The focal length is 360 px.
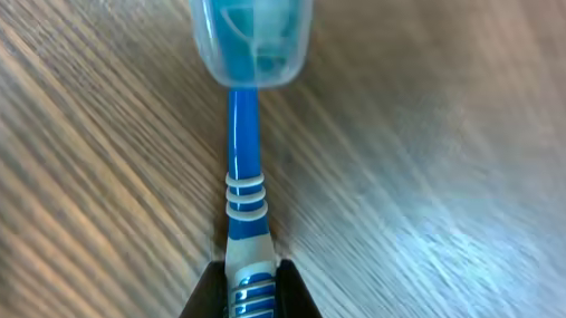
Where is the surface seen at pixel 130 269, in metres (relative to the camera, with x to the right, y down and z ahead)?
(-0.045, 0.032, 0.103)

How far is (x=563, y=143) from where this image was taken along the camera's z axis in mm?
88

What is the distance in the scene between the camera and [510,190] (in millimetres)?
93

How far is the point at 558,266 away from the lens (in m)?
0.105

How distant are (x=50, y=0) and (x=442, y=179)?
0.096 m

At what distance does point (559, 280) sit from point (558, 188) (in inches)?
1.26

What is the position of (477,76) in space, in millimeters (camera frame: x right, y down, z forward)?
(41, -18, 80)

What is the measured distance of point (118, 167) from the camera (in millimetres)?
87

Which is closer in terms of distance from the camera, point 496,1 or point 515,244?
point 496,1

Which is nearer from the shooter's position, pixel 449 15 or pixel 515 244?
pixel 449 15

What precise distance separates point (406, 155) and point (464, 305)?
0.055 metres

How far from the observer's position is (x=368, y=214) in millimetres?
96

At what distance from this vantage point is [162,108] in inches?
3.17

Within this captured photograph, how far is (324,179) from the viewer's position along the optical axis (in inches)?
3.55

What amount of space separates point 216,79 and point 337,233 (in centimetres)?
5.1

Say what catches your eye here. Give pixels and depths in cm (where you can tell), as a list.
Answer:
- striped handle (245, 172): 8.3 cm
- clear blue cap (248, 5)

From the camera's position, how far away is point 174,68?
0.076 metres
